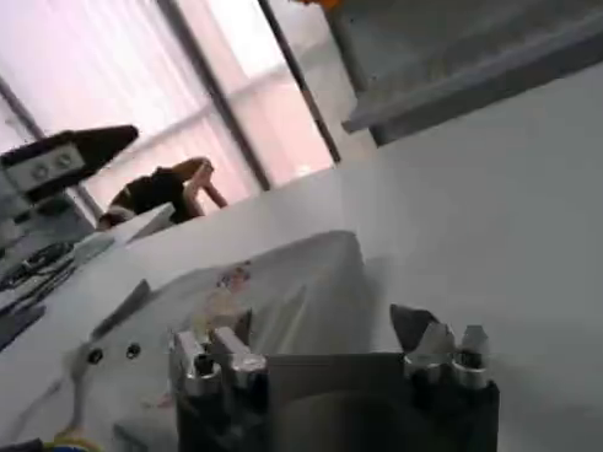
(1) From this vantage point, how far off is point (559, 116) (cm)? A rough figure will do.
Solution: Approximately 39 cm
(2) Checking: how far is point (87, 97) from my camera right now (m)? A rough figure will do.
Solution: Approximately 2.18 m
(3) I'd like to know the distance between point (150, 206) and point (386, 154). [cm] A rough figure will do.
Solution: Approximately 163 cm
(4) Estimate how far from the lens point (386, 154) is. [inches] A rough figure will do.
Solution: Approximately 21 in
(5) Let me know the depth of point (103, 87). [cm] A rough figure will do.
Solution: Approximately 212 cm
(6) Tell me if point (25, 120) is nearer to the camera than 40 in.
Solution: No
